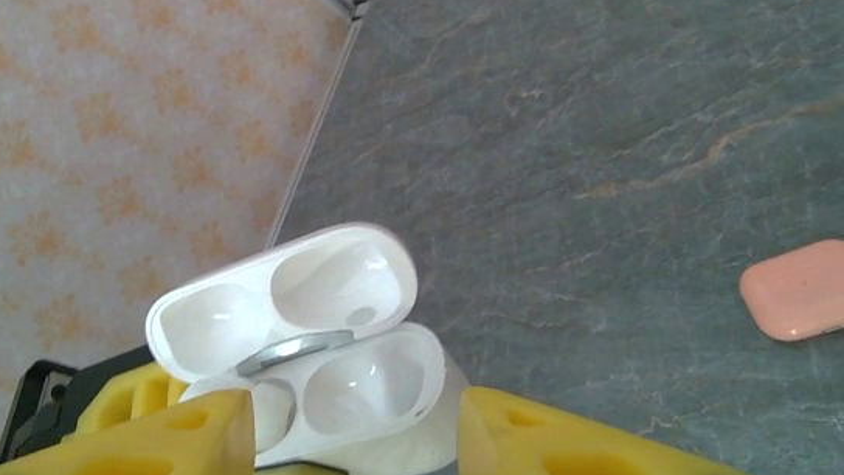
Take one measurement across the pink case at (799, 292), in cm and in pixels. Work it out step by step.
True size ~ 4.4 cm
Endpoints: (788, 253), (812, 337)
Apparent size = sqrt((812 - 788)**2 + (337 - 253)**2) = 87 px
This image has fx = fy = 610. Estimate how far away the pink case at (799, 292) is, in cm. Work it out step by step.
Distance from the camera = focal length * true size / apparent size = 610 * 4.4 / 87 = 30.9 cm
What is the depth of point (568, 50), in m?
0.529
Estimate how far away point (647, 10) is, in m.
0.489
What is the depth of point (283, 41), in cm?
82.4
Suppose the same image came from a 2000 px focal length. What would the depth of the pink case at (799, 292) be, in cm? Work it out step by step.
Distance from the camera = focal length * true size / apparent size = 2000 * 4.4 / 87 = 101.1 cm
